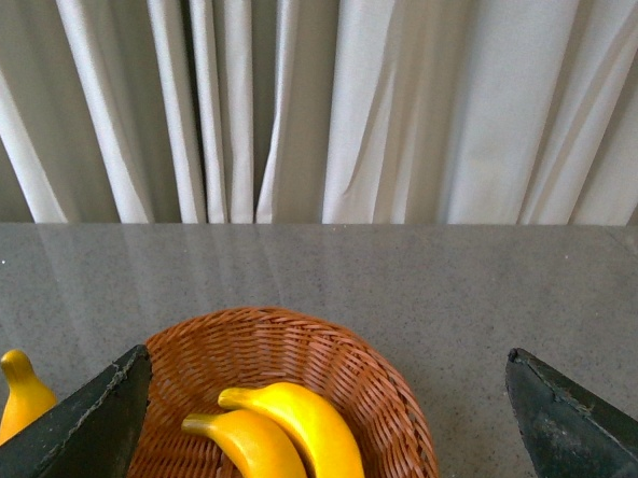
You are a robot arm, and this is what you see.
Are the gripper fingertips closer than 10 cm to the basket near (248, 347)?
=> No.
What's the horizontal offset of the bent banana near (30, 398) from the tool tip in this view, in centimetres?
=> Just about 19.3 cm left.
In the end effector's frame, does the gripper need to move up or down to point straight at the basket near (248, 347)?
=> Move the gripper down.
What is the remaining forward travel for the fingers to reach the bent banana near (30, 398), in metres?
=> 0.134 m.
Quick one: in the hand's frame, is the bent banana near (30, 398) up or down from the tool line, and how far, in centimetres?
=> Go 16.3 cm down.
